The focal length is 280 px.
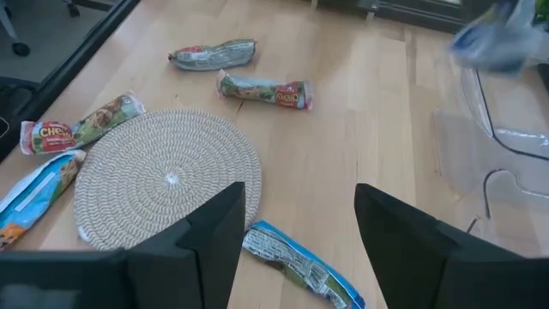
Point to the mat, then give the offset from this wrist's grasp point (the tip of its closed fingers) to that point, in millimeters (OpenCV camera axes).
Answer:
(167, 176), offset (-128, 6, 199)

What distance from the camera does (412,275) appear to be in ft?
0.231

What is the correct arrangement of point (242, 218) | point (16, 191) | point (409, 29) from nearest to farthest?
point (242, 218), point (16, 191), point (409, 29)

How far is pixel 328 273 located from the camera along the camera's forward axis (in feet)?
0.825

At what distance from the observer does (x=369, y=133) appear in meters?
0.378

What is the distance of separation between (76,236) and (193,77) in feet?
0.794

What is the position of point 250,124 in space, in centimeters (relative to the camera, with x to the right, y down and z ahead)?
(-3.2, -4.0, 36.6)

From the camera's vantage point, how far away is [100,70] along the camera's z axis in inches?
15.33

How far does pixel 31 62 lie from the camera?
1.485 meters

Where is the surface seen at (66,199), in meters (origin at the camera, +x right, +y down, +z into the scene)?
(-0.217, 0.047, 0.289)

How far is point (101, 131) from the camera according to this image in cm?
32.3

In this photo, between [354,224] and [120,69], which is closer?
[354,224]

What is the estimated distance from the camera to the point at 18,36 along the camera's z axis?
5.152 feet

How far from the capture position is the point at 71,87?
36.9 cm

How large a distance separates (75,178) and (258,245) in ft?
0.699

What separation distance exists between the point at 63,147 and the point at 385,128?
39.4 centimetres

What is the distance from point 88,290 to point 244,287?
25.5 centimetres

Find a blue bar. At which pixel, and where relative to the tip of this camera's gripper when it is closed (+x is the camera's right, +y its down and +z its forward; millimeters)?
(296,263), offset (10, 84, 152)

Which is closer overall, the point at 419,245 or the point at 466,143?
the point at 419,245
